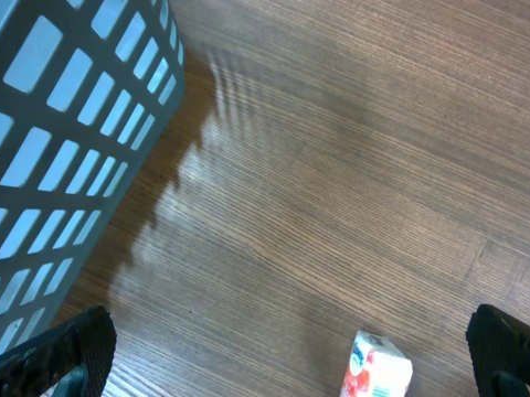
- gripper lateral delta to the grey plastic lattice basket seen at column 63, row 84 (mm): left 93
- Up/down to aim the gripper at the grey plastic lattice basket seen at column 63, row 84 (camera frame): up
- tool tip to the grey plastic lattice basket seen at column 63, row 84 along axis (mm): 79
